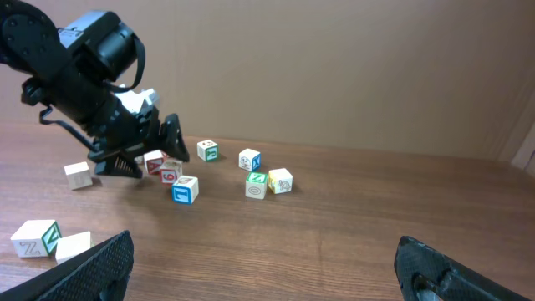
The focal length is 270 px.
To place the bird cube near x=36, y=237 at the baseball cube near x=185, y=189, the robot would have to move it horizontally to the right in the image.
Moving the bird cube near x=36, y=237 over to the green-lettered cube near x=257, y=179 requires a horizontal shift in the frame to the right.
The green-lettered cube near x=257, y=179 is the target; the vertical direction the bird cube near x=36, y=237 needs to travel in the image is up.
